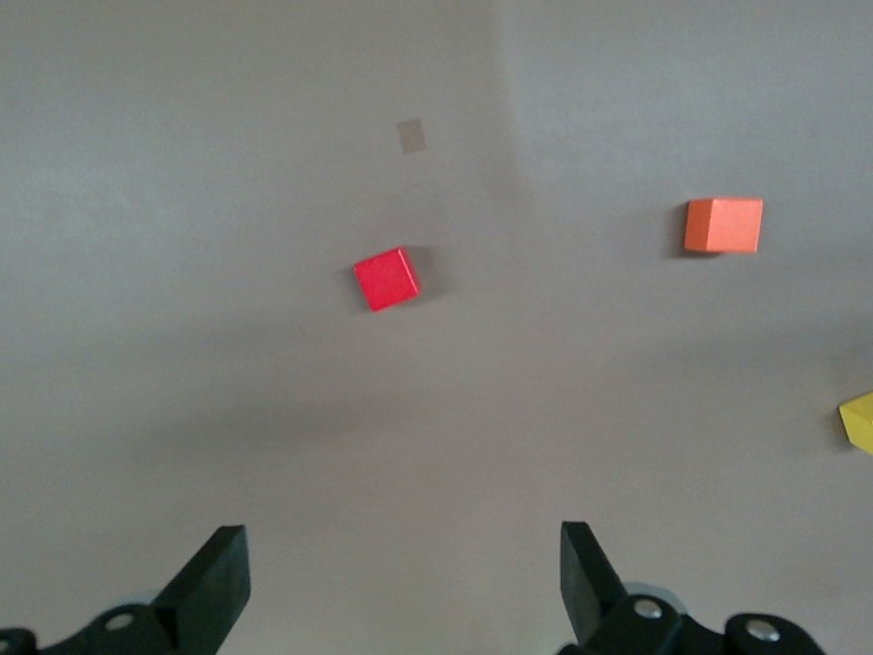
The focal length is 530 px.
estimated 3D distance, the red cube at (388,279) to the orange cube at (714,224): 30.9 cm
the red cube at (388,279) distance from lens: 49.5 cm
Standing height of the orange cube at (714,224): 4.5 cm
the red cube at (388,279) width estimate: 5.2 cm
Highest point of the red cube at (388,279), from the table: 4.6 cm
